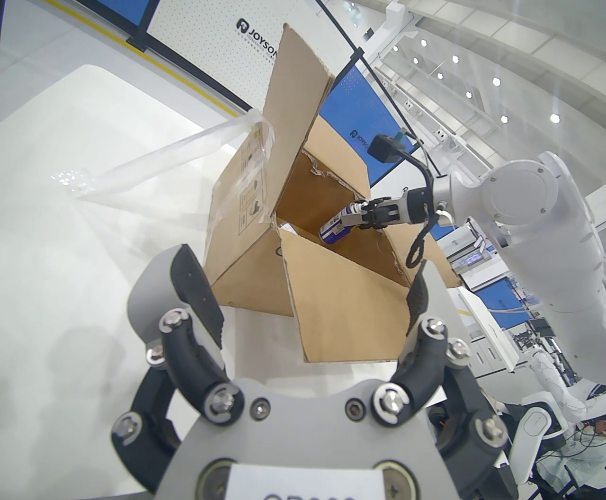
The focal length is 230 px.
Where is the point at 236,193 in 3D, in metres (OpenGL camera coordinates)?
(-0.097, 0.078, -0.307)

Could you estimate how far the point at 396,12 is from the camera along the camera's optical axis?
160.10 inches

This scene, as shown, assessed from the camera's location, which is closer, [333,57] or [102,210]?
[102,210]

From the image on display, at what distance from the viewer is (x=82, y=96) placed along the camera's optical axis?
1.059 feet

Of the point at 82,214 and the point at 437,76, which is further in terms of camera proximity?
the point at 437,76

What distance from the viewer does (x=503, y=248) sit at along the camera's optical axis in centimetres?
28.9

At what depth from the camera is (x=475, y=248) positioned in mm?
5036

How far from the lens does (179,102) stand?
1616mm

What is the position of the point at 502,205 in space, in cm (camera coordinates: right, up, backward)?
(23.1, 5.3, -25.8)

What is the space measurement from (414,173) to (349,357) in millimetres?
3857

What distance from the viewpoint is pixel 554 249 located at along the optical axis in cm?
24.1

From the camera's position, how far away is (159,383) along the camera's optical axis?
0.245ft

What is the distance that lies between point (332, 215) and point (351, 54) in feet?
7.714

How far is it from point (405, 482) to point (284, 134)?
0.226 meters

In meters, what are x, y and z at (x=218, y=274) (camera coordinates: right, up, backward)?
(-0.104, -0.028, -0.262)

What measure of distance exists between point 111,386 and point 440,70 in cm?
674.8

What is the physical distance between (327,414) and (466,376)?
53mm

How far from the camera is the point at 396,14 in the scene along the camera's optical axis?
4.106 meters

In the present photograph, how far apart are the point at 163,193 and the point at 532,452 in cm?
223.0

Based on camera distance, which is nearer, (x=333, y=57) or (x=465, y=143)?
(x=333, y=57)

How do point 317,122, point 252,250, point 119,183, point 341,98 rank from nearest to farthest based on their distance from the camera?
1. point 252,250
2. point 119,183
3. point 317,122
4. point 341,98

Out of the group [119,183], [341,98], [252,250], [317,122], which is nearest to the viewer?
[252,250]

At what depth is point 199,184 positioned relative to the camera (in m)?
0.406
